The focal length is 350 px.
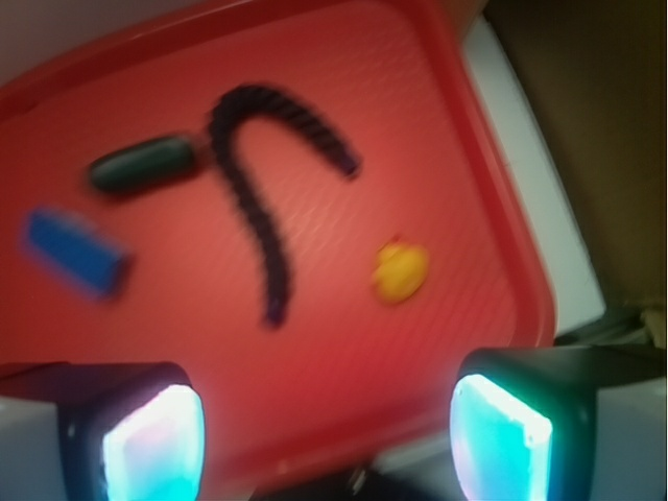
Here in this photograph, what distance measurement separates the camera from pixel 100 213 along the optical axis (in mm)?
214

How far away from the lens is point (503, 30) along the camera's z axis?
229 mm

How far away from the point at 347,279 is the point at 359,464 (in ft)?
0.357

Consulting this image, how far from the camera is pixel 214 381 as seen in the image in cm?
20.5

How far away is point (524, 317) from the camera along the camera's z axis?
0.207 meters

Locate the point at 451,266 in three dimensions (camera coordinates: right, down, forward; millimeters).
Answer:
(85, 7, 216)

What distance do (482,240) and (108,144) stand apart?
0.252 metres

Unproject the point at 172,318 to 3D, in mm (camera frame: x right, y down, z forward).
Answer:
(-88, 39, 208)

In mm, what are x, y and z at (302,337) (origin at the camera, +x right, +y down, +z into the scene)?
(-9, 50, 209)

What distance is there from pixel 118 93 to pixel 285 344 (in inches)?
7.92

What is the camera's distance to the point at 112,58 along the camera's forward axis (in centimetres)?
22.1

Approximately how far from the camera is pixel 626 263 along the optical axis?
0.196 meters

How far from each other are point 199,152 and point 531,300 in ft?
0.745

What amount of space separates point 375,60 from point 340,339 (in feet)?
0.616

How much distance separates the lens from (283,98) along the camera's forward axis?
0.218 meters

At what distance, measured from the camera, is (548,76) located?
0.682ft

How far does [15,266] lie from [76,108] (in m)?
0.114

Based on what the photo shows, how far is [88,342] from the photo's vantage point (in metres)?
0.205
